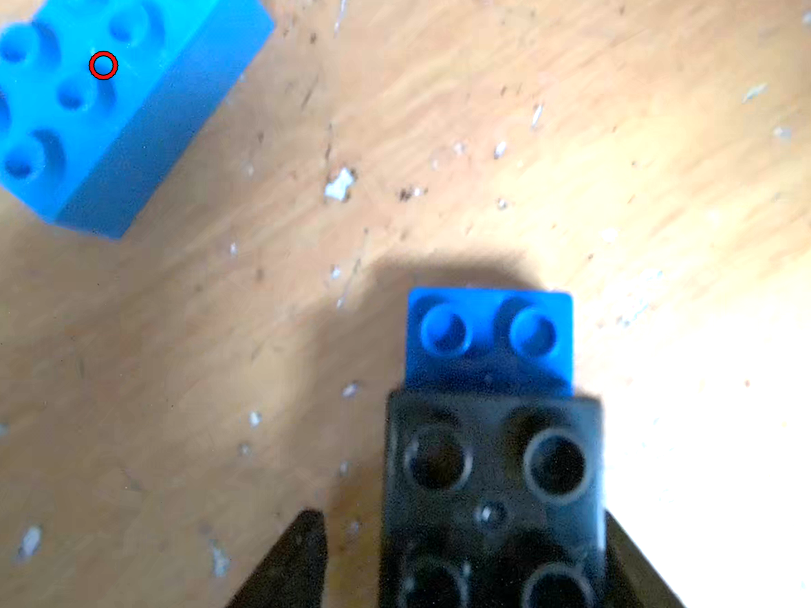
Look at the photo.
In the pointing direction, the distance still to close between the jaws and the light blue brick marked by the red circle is 36 mm.
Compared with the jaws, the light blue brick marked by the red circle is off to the left.
